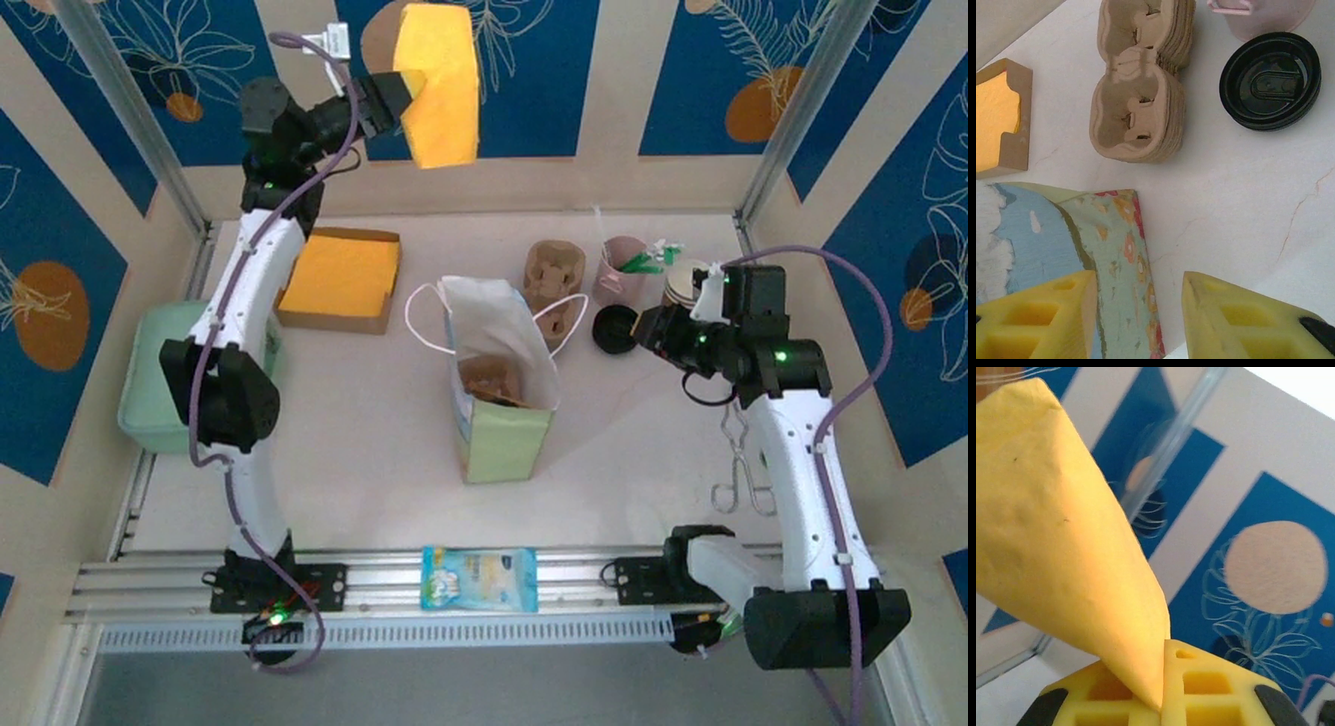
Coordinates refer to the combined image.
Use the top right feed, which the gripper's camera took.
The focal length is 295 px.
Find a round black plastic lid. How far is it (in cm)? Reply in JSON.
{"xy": [1270, 81], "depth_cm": 29.2}
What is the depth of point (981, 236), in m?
0.210
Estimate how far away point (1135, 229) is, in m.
0.363
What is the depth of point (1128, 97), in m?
0.366
